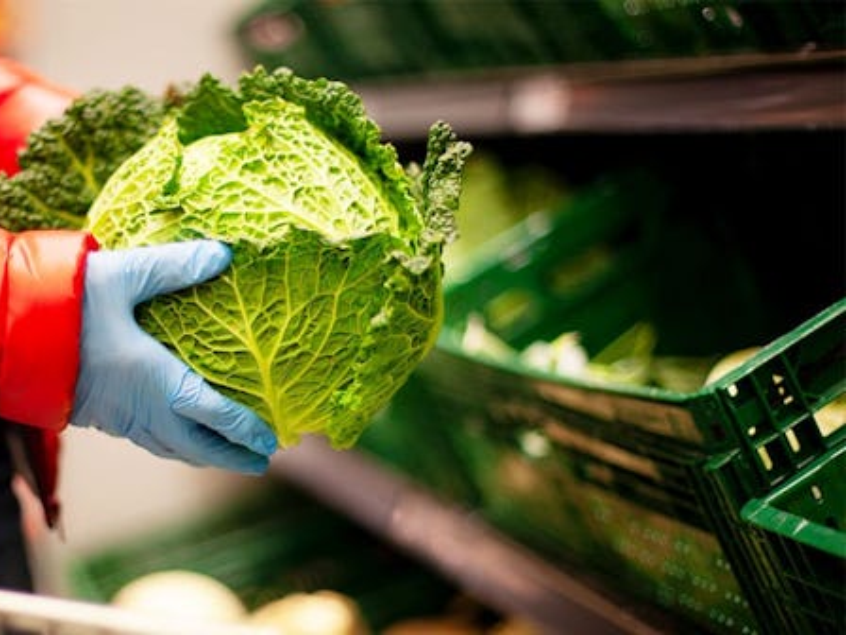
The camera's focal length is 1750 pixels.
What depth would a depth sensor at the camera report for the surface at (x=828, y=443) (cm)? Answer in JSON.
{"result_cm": 93.5}

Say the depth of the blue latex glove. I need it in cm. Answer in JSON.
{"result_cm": 93.5}

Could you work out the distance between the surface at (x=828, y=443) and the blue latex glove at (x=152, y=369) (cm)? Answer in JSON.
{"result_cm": 36.4}

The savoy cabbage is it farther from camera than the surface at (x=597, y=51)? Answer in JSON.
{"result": false}

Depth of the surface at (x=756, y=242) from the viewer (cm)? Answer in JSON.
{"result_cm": 135.2}

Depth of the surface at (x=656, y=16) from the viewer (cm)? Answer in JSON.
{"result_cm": 118.3}

